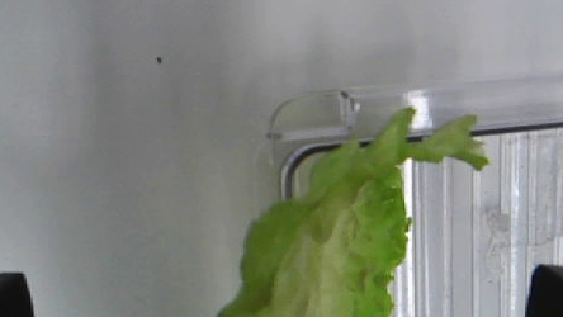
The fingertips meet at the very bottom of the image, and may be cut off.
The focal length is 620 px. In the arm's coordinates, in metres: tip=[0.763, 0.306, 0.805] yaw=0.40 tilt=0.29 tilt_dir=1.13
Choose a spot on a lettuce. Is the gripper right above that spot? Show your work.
Lettuce: at (322, 255)
Going straight down, the gripper lands at: (278, 312)
Offset right in the picture ≈ 0.018 m
Offset up in the picture ≈ 0.000 m
Picture right, in the arm's axes = (cos(yaw), sin(yaw)) = (cos(0.40), sin(0.40)) = (0.921, 0.389)
Picture up, in the arm's axes = (-sin(yaw), cos(yaw)) = (-0.389, 0.921)
Move = offset right × picture right + offset up × picture up = 0.018 × (0.921, 0.389) + 0.000 × (-0.389, 0.921) = (0.017, 0.007) m
Goal = tip + move = (0.763, 0.306) + (0.017, 0.007) = (0.780, 0.313) m
Distance to move = √(0.017² + 0.007²) = 0.018 m
Lined up (within 0.02 m)? 0.018 < 0.02, so yes
